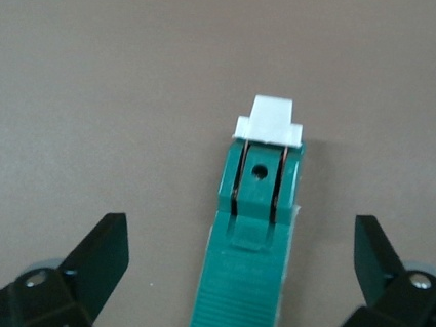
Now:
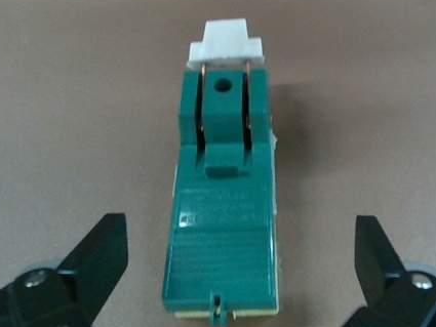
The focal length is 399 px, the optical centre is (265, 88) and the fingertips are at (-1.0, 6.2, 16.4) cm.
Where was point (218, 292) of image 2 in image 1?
out of view
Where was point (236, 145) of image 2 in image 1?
[262, 221]
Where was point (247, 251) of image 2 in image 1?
[255, 322]
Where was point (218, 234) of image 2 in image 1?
[234, 301]
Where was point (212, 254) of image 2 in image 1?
[227, 317]
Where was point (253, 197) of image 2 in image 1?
[267, 274]
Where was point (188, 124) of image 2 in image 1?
[225, 201]
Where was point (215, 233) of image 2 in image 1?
[232, 300]
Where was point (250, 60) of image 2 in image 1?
[289, 147]
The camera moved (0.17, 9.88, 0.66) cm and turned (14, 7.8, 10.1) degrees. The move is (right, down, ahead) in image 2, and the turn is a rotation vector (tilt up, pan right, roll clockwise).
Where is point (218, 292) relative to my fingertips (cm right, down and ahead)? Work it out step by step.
In image 1: out of view, so can't triangulate
Depth by eye ≈ 14.8 cm
Right of the camera = (x - centre x) * depth / focal length = (218 - 265) * 14.8 / 399 = -1.7 cm
Down from the camera = (y - centre y) * depth / focal length = (292 - 88) * 14.8 / 399 = 7.6 cm
From the fingertips = (right, down, depth) - fingertips = (-1.7, 7.6, 14.8) - (-1.0, 6.2, 16.4) = (-0.7, 1.4, -1.6) cm
Would the fingertips close on that exact spot? maybe
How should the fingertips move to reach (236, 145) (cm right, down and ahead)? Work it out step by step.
In image 1: (262, 221)
Lens distortion: small
Corrected for the turn = (262, 221) rotated by (-14, -7.8, -10.1) degrees = (240, 346)
Parallax in y = 346 - 145 = 201 px
Pixels from centre = 346 - 88 = 258 px
Depth = (focal length * move down - pixels from centre * move ahead) / parallax = (399 * 9.88 - 258 * 0.66) / 201 = (3942.12 - 170.28) / 201 = 3771.84 / 201 = 18.8 cm
Right of the camera = (x - centre x) * depth / focal length = (236 - 265) * 18.8 / 399 = -1.4 cm
Down from the camera = (y - centre y) * depth / focal length = (145 - 88) * 18.8 / 399 = 2.7 cm
From the fingertips = (right, down, depth) - fingertips = (-1.4, 2.7, 18.8) - (-1.0, 6.2, 16.4) = (-0.4, -3.5, 2.4) cm
Would the fingertips close on that exact spot? no
